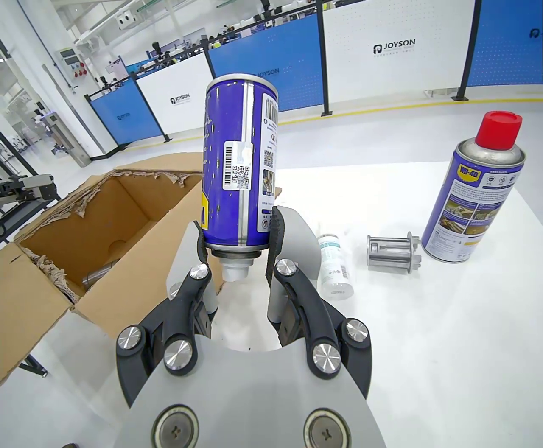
which of point (256, 207) and point (383, 73) does the camera see from farther away point (383, 73)
Length of the straight line joining point (194, 205) and point (256, 207) in millimetres? Just the number. 187
Report the depth value at point (194, 205). Report lengths in millimetres. Just the number. 278
